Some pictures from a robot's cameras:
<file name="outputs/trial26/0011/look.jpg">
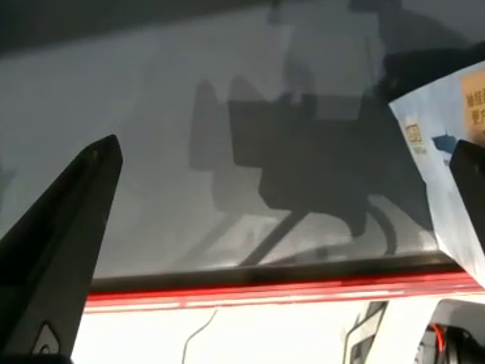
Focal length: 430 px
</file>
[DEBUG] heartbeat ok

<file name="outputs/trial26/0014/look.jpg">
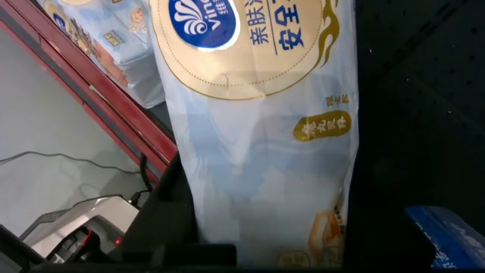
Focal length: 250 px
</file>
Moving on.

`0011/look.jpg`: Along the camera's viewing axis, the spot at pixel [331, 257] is 8 inches out.
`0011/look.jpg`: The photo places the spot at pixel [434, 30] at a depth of 8 inches.
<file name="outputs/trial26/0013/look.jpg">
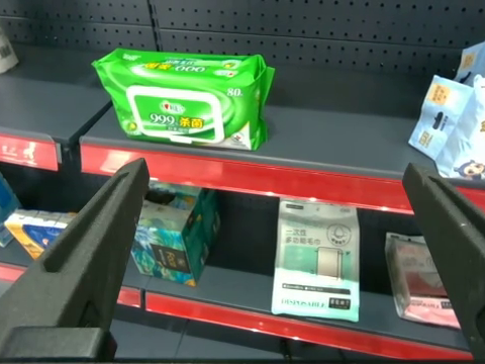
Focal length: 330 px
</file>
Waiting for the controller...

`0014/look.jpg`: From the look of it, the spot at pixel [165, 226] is 3 inches from the camera.
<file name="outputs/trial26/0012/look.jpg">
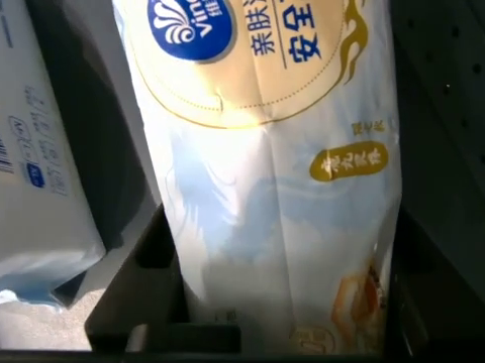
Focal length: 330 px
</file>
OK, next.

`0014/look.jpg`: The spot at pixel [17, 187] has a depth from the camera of 44 inches.
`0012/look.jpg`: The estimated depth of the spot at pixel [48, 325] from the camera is 7 inches.
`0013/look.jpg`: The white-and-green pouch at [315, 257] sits 27 inches from the camera.
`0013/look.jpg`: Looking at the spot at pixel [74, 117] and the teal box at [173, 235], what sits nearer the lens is the spot at pixel [74, 117].
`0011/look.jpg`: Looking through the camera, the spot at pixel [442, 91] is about 5 inches away.
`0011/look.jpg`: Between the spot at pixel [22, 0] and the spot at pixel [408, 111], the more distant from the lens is the spot at pixel [22, 0].
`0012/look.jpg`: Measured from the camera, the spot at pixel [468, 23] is 7 inches away.
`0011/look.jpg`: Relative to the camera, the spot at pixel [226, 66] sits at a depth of 9 inches.
